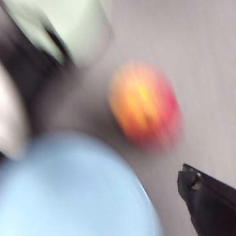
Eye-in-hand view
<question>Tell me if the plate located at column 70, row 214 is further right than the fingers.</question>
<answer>no</answer>
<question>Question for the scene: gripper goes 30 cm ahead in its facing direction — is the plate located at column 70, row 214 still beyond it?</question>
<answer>no</answer>
